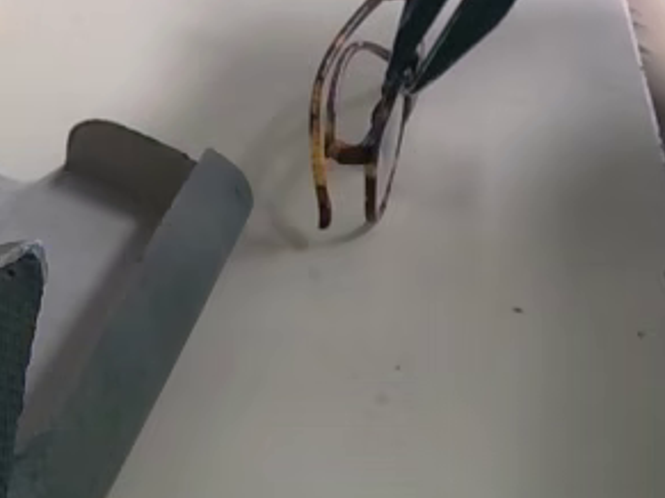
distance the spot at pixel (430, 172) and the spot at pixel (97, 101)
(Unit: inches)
4.8 in

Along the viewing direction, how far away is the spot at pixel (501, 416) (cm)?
23.5 cm

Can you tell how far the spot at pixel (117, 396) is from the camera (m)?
0.188 m

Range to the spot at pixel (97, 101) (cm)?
31.6 cm

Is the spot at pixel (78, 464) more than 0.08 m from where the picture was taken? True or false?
true

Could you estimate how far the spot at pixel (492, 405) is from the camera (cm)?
23.7 cm

